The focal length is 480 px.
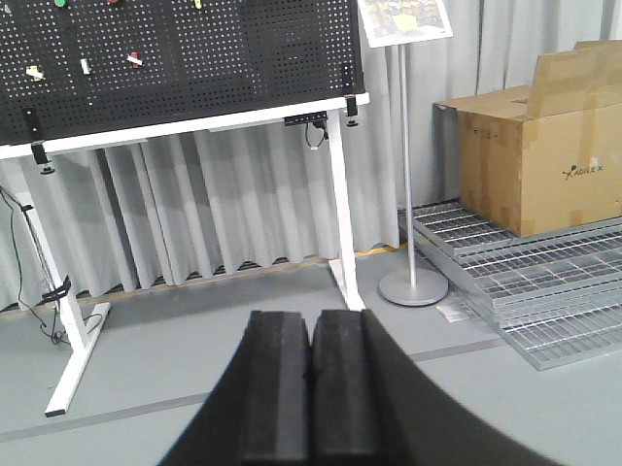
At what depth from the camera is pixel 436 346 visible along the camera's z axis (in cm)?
161.0

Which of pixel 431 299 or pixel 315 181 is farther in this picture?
pixel 315 181

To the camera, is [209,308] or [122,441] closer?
[122,441]

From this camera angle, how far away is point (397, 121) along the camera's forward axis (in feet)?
7.29

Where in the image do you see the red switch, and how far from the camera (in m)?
(134, 60), 1.294 m

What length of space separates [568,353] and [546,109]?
0.81 m

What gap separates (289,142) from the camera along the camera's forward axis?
214.0cm

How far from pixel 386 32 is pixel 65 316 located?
1477 mm

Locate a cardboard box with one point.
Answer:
(534,166)

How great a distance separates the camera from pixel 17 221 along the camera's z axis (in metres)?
2.07

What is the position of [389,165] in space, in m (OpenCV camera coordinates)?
(0.354, -0.241, 2.202)

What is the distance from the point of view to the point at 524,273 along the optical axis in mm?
1746

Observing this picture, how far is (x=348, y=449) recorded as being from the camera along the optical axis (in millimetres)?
75

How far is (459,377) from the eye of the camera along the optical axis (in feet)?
4.77

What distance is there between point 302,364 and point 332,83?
138.5 centimetres

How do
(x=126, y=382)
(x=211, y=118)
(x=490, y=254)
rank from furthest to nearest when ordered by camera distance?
(x=490, y=254), (x=126, y=382), (x=211, y=118)

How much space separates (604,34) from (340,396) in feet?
8.87

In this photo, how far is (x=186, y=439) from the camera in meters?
0.07

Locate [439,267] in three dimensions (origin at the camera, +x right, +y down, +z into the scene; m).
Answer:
(0.536, 0.206, 2.025)
